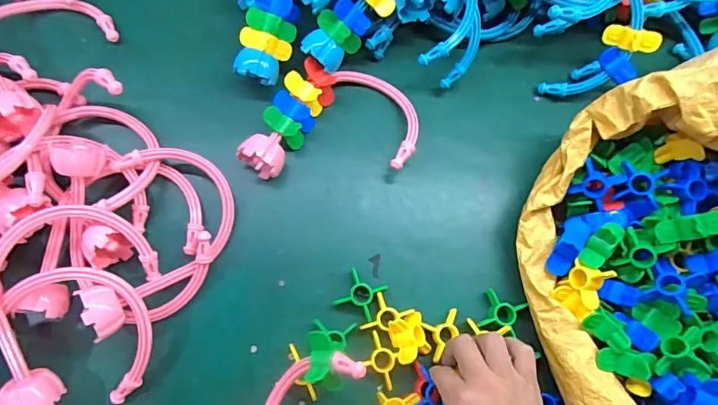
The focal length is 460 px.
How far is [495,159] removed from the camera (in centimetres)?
54.4

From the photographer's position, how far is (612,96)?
450mm

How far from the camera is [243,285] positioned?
1.556 ft

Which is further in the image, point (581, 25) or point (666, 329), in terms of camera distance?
point (581, 25)

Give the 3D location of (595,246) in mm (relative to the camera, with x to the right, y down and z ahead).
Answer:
(228, 43, 451)

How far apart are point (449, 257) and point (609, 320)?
15.8 centimetres

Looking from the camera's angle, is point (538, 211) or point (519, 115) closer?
point (538, 211)

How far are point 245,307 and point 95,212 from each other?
0.169 meters

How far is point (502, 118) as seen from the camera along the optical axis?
55.2cm

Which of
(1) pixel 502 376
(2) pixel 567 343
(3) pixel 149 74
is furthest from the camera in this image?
(3) pixel 149 74

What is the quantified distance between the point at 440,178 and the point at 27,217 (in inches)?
16.19

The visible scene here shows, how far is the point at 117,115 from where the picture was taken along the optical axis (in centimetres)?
49.7

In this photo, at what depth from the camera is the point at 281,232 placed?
1.636ft

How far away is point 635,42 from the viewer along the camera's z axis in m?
0.501

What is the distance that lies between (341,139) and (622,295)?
1.080 feet

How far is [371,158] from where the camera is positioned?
0.527 meters

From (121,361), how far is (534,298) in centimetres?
41.1

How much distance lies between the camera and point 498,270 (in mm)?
493

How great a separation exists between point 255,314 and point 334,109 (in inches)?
9.45

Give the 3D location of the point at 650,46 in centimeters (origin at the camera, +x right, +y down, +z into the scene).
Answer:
(31.5, -16.8, 50.6)

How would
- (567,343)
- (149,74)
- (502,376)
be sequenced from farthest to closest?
(149,74), (567,343), (502,376)

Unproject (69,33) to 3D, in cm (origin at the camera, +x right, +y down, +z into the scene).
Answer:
(-33.1, -19.4, 52.1)
